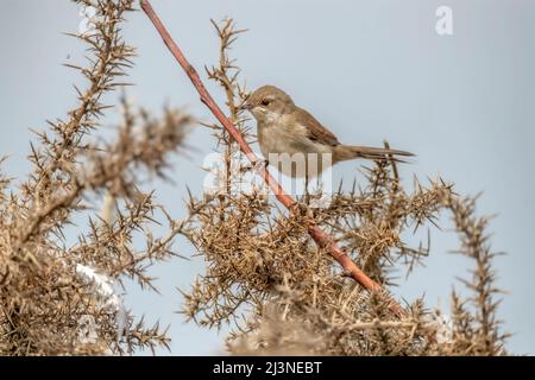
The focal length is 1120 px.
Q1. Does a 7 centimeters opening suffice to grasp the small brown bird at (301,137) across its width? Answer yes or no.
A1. Yes

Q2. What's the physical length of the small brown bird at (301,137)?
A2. Roughly 13.5 centimeters

